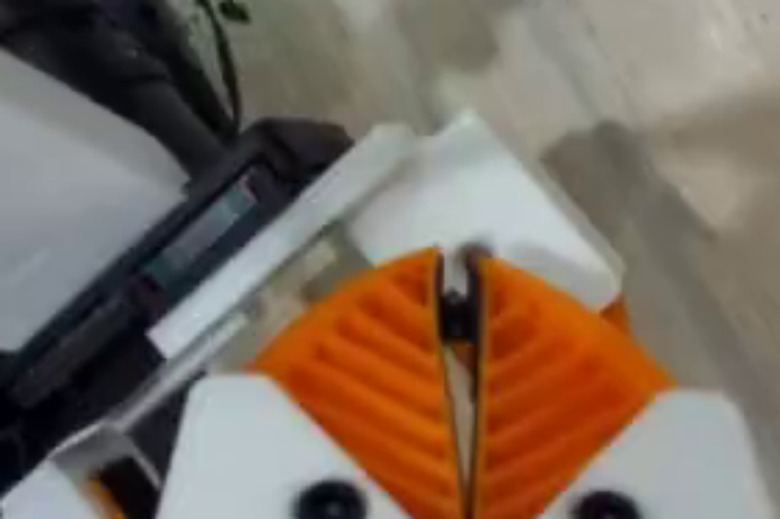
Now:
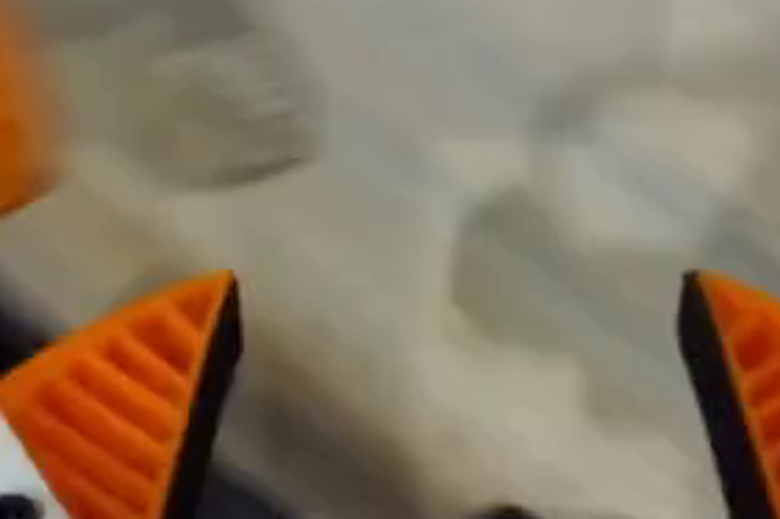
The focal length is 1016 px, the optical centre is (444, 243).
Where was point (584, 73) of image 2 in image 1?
out of view
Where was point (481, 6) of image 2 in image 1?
out of view
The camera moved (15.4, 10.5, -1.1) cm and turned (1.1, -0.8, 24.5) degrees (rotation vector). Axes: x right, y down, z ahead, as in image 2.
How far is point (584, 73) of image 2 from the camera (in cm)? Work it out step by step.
Same point in image 1: out of view, so can't triangulate
Depth by eye ≈ 37.8 cm
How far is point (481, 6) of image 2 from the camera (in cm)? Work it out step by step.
Same point in image 1: out of view, so can't triangulate
Depth by eye ≈ 38.2 cm
